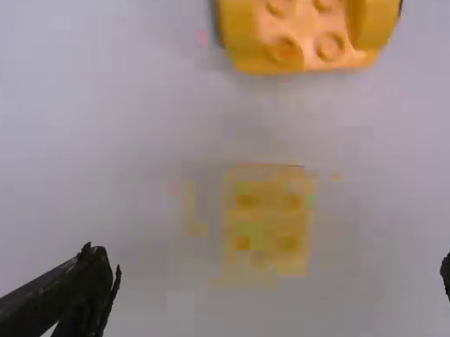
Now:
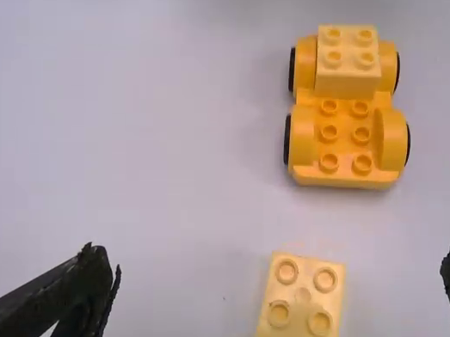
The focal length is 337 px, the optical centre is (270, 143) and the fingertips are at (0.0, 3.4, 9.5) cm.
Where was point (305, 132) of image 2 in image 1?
[244, 6]
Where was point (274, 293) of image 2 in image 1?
[236, 219]
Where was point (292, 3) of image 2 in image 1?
out of view
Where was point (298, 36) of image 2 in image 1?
out of view
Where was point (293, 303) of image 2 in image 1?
[257, 228]
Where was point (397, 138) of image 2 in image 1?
[384, 1]
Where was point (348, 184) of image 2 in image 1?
[311, 72]
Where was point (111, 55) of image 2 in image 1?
out of view
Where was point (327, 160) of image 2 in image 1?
[281, 48]
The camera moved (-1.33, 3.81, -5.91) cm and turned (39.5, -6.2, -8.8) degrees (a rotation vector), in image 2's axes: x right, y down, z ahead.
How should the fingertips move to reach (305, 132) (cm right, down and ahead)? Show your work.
Same point in image 1: (244, 6)
Lens distortion: small
With the camera's turn undone = (244, 6) rotated by (-39.5, 6.2, 8.8) degrees = (285, 248)
Disparity in y = 248 - 132 = 116 px
Pixels from centre = 248 - 143 = 105 px
Depth = (focal length * move down - pixels from centre * move ahead) / disparity = (337 * 3.81 - 105 * (-5.91)) / 116 = (1283.97 - (-620.55)) / 116 = 1904.52 / 116 = 16.4 cm
Right of the camera = (x - centre x) * depth / focal length = (305 - 270) * 16.4 / 337 = 1.7 cm
Down from the camera = (y - centre y) * depth / focal length = (132 - 143) * 16.4 / 337 = -0.5 cm
From the fingertips = (right, down, depth) - fingertips = (1.7, -0.5, 16.4) - (0.0, 3.4, 9.5) = (1.7, -3.9, 6.9) cm
Between the fingers? no
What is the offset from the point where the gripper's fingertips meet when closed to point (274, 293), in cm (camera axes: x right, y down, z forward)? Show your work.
Same point in image 1: (236, 219)
Lens distortion: small
With the camera's turn undone = (236, 219) rotated by (-39.5, 6.2, 8.8) degrees = (222, 564)
Disparity in y = 564 - 293 = 271 px
Pixels from centre = 564 - 143 = 421 px
Depth = (focal length * move down - pixels from centre * move ahead) / disparity = (337 * 3.81 - 421 * (-5.91)) / 271 = (1283.97 - (-2488.11)) / 271 = 3772.08 / 271 = 13.9 cm
Right of the camera = (x - centre x) * depth / focal length = (274 - 270) * 13.9 / 337 = 0.2 cm
Down from the camera = (y - centre y) * depth / focal length = (293 - 143) * 13.9 / 337 = 6.2 cm
From the fingertips = (right, down, depth) - fingertips = (0.2, 6.2, 13.9) - (0.0, 3.4, 9.5) = (0.2, 2.8, 4.4) cm
Between the fingers? no
